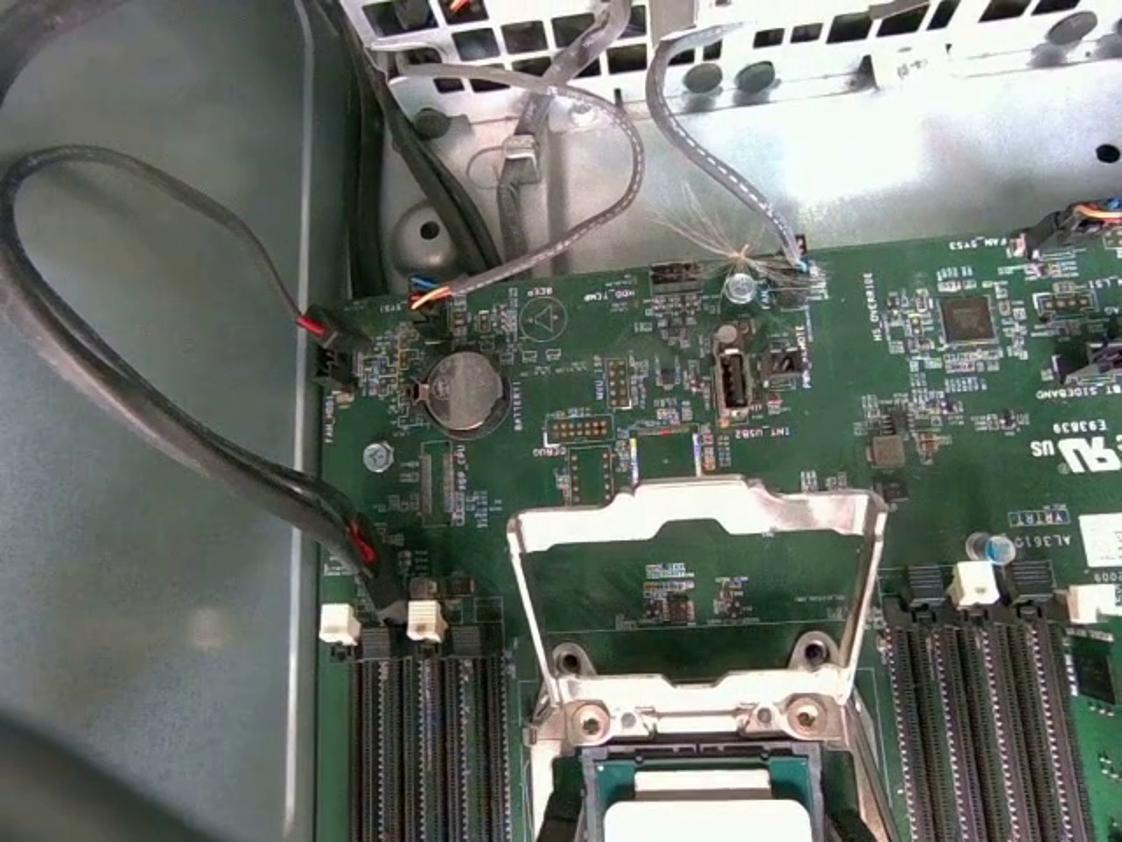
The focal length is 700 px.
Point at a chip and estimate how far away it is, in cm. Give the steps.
Location: (968, 320)
Endpoints: (964, 296), (970, 343)
Span in the image = sqrt((970 - 964)^2 + (343 - 296)^2) = 47 px
Actual span ≈ 1.2 cm
Distance from the camera = focal length * actual span / span in the image = 700 * 1.2 / 47 = 17.9 cm
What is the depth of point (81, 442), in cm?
10.8
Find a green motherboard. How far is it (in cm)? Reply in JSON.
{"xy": [937, 376], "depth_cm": 16.3}
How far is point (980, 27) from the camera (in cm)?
18.4
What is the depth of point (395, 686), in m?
0.162
